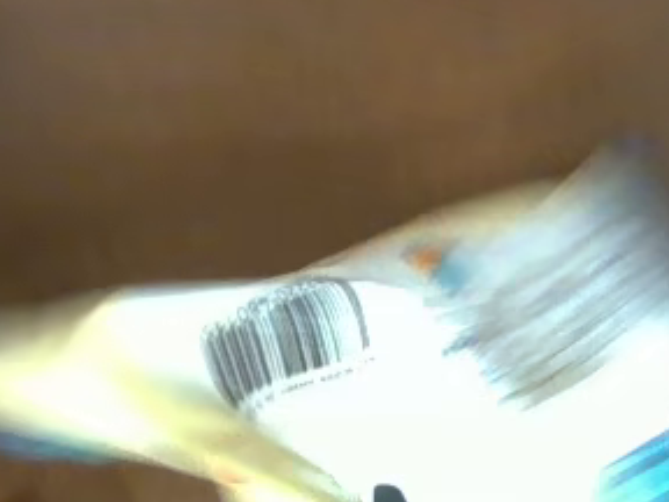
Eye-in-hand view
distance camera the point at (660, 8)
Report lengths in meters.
The point at (660, 8) sits about 0.260 m away.
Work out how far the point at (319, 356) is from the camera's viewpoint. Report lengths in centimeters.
It's 25.4 cm away.
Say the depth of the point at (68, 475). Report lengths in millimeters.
I'd estimate 264 mm.
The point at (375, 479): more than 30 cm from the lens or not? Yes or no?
No.
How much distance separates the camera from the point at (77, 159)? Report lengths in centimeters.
Depth: 29.3 cm.
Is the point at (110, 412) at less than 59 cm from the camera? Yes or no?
Yes.
